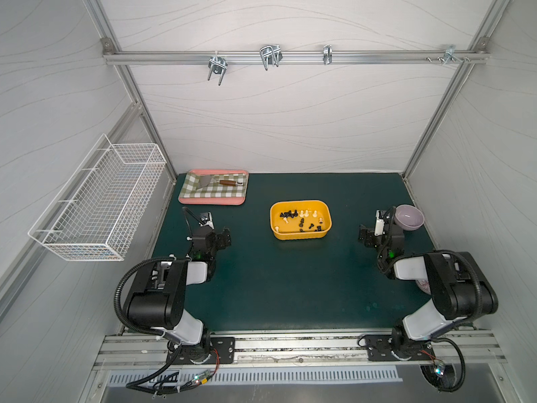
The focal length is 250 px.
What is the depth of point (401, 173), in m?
1.293
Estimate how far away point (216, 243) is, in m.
0.861
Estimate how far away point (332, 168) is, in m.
1.249
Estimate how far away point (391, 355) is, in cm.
74.1
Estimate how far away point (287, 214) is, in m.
1.074
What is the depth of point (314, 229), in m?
1.025
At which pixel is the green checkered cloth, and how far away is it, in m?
(190, 188), 1.170 m
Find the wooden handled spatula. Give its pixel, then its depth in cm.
(204, 180), 120.4 cm
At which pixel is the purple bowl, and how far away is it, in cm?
(406, 217), 104.9 cm
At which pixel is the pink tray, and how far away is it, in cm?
(231, 200), 112.8 cm
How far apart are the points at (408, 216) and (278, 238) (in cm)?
56.7
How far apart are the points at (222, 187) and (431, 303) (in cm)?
92.5
